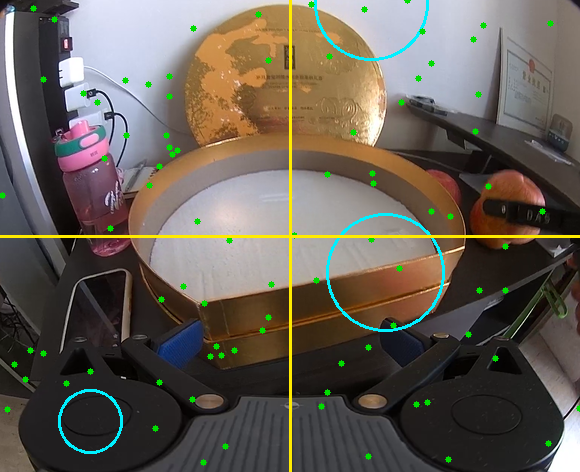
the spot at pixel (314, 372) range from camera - 24.7 cm
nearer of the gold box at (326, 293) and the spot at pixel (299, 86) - the gold box at (326, 293)
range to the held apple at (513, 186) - 20.2 cm
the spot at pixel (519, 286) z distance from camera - 30.3 cm
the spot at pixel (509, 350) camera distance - 6.8 cm
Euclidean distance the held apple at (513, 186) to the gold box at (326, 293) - 20.9 cm
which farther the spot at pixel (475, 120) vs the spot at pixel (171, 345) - the spot at pixel (475, 120)
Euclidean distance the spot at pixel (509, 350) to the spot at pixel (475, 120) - 74.2 cm
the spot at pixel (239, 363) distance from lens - 20.8 cm
